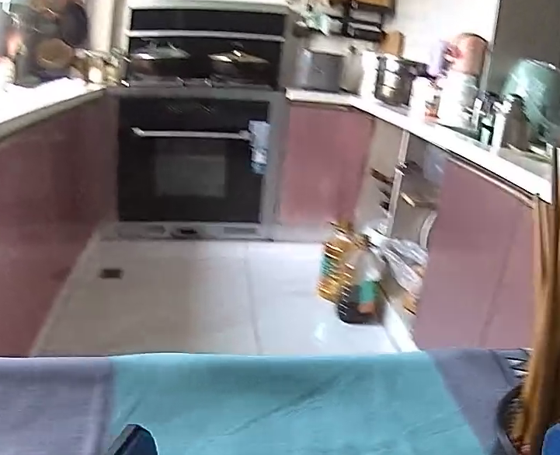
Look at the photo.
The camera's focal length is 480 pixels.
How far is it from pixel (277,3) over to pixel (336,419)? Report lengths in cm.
It comes to 259.1 cm.
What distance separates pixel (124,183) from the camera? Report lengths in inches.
It's 89.4 in away.
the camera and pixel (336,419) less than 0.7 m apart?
yes
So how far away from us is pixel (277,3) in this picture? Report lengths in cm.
Close to 249.2 cm.
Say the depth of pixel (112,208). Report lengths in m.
I'd say 2.305 m.
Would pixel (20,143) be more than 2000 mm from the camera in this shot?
no
